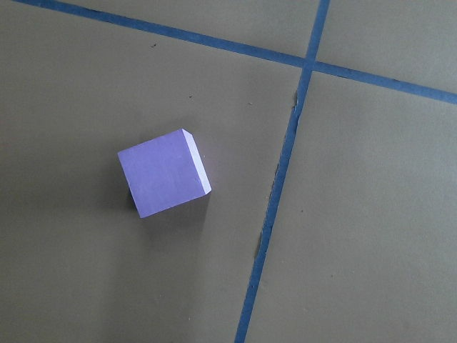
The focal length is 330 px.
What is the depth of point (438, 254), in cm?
33.2
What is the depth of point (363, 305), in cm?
33.5
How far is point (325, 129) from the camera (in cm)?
33.5
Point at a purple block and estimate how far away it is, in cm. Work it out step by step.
Pixel: (164, 171)
Opposite edges: (153, 140), (176, 204)
Apparent size = sqrt((176 - 153)**2 + (204 - 140)**2) = 68 px
True size ~ 5.8 cm
Distance from the camera = focal length * true size / apparent size = 330 * 5.8 / 68 = 28.1 cm
